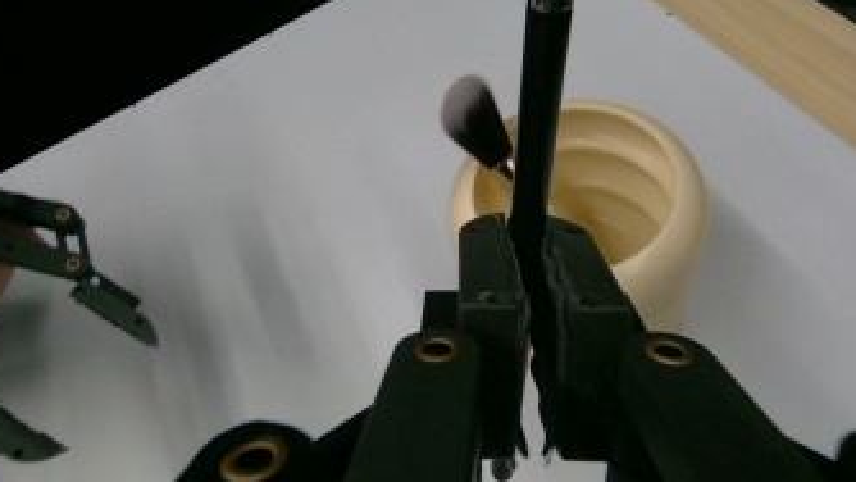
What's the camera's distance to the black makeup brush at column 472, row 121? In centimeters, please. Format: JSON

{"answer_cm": 21.4}

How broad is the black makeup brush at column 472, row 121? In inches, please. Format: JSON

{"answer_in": 0.7}

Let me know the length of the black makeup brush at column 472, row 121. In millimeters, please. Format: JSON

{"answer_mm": 37}

